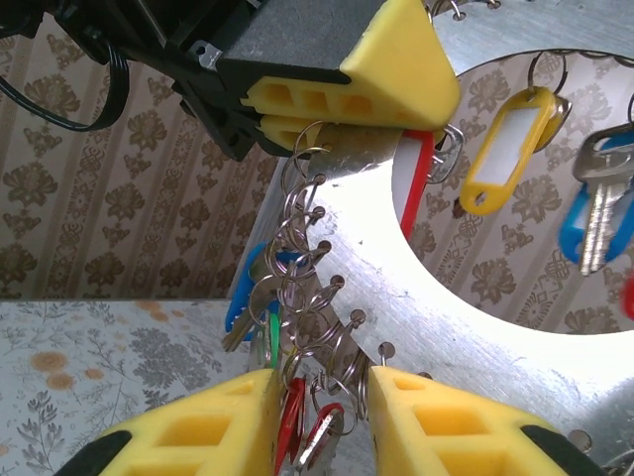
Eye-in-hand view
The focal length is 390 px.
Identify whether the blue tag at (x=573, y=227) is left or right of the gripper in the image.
right
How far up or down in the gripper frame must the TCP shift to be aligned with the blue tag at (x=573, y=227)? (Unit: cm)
up by 2.0
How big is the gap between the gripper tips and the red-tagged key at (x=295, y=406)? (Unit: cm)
1.7
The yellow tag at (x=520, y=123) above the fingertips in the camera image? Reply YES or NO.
YES
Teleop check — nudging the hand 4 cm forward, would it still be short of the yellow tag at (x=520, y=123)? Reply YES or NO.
YES
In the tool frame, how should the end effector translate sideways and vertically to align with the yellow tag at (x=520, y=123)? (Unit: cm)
right by 6.7 / up by 5.2
